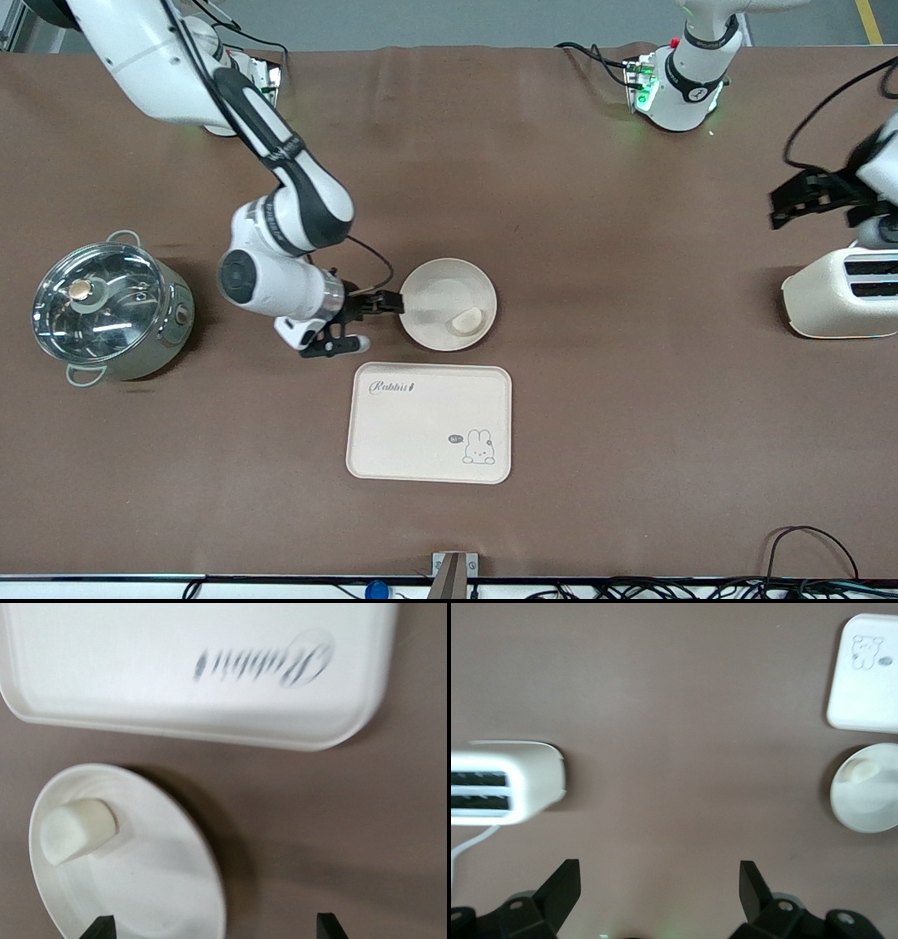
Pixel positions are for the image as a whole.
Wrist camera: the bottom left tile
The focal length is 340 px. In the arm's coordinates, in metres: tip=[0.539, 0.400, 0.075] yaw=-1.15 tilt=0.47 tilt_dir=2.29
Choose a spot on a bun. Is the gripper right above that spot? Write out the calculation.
Bun: pixel (79, 830)
Spot straight below the gripper: (272, 856)
Gap right in the picture ≈ -0.138 m
Gap up in the picture ≈ 0.013 m
Picture right, in the arm's axes = (cos(yaw), sin(yaw)) = (cos(-1.15), sin(-1.15)) = (0.408, -0.913)
Picture up, in the arm's axes = (-sin(yaw), cos(yaw)) = (0.913, 0.408)
Move = gap right × picture right + gap up × picture up = -0.138 × (0.408, -0.913) + 0.013 × (0.913, 0.408) = (-0.044, 0.131) m
New position = tip + move = (0.539, 0.400) + (-0.044, 0.131) = (0.495, 0.531) m
Length of the move = √((-0.044)² + 0.131²) = 0.138 m
Lined up (within 0.02 m)? 0.138 ≥ 0.02, so no
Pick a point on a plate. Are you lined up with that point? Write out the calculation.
Plate: pixel (149, 900)
Spot straight below the gripper: (272, 856)
Gap right in the picture ≈ -0.105 m
Gap up in the picture ≈ -0.055 m
Picture right, in the arm's axes = (cos(yaw), sin(yaw)) = (cos(-1.15), sin(-1.15)) = (0.408, -0.913)
Picture up, in the arm's axes = (-sin(yaw), cos(yaw)) = (0.913, 0.408)
Move = gap right × picture right + gap up × picture up = -0.105 × (0.408, -0.913) + (-0.055) × (0.913, 0.408) = (-0.093, 0.073) m
New position = tip + move = (0.539, 0.400) + (-0.093, 0.073) = (0.446, 0.473) m
Length of the move = √((-0.093)² + 0.073²) = 0.118 m
Lined up (within 0.02 m)? 0.118 ≥ 0.02, so no
